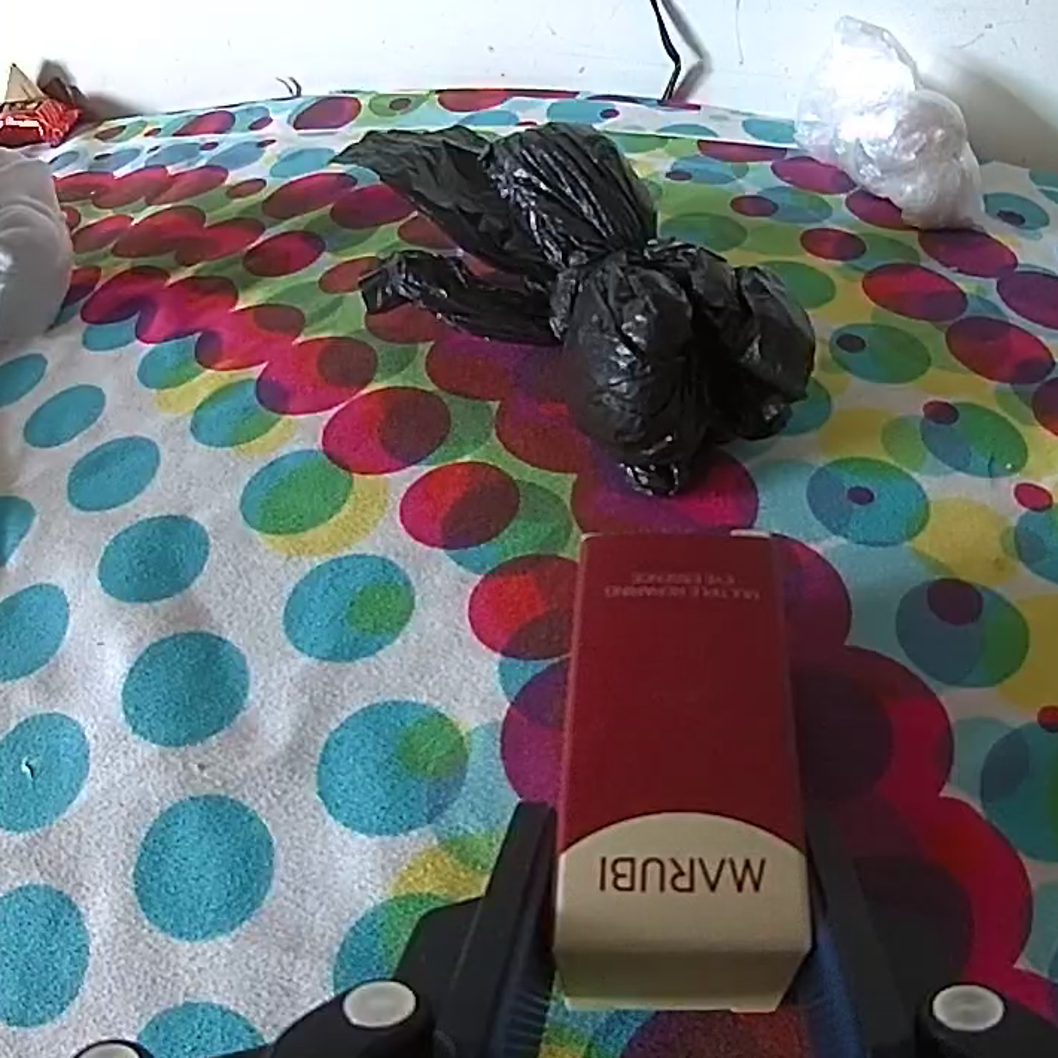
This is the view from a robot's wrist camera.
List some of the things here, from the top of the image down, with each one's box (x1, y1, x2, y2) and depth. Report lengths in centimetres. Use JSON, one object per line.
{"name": "white plastic bag", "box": [799, 18, 983, 229], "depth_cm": 24.2}
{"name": "black plastic bag", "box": [344, 125, 815, 496], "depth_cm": 15.8}

